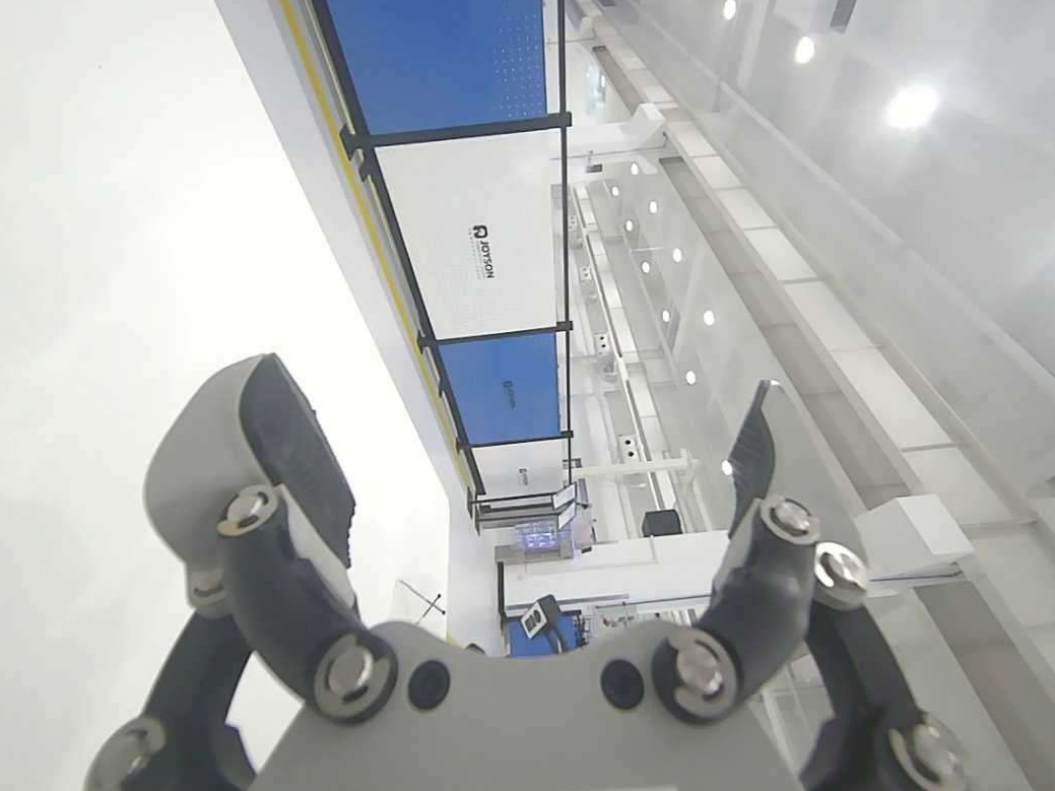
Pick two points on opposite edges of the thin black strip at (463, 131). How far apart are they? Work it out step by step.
Real size ≈ 106.0 cm
Endpoints: (354, 144), (571, 119)
Apparent size = √((571 − 354)² + (144 − 119)²) = 218 px
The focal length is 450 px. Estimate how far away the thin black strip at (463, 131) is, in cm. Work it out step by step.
Depth = focal length × real size / apparent size = 450 × 106.0 / 218 = 218.8 cm
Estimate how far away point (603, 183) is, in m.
8.27
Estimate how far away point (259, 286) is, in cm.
36.8
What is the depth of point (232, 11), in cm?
140.8
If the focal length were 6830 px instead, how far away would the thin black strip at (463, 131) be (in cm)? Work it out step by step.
Depth = focal length × real size / apparent size = 6830 × 106.0 / 218 = 3321.0 cm
